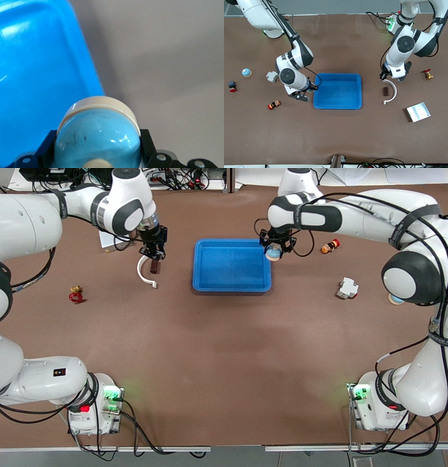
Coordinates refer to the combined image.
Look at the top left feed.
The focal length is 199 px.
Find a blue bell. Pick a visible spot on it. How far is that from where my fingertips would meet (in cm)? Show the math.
Where the fingertips would meet: at (98, 138), depth ≈ 16.4 cm
Blue bell: at (97, 144), depth ≈ 11.8 cm
Forward = object depth − fingertip depth = 11.8 − 16.4 = -4.6 cm
Right of the fingertips ≈ 0.2 cm
Down from the fingertips ≈ -1.3 cm
Total distance = √(forward² + right² + down²) = √((-4.6)² + 0.2² + (-1.3)²) = 4.8 cm
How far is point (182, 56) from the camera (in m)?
0.236
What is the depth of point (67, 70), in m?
0.239
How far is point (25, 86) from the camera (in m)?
0.248
